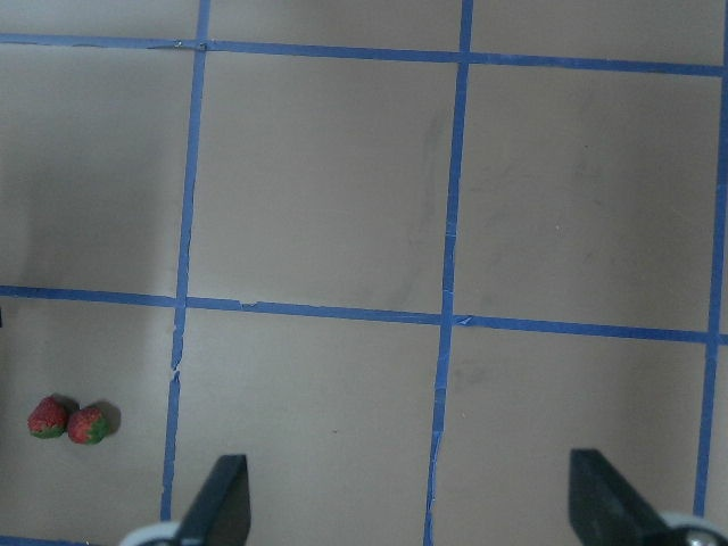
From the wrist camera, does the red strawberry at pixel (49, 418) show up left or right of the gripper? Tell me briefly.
The lateral correction needed for the red strawberry at pixel (49, 418) is to the left.
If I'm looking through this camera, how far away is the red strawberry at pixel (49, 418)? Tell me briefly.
In camera coordinates, the red strawberry at pixel (49, 418) has a depth of 46.8 centimeters.
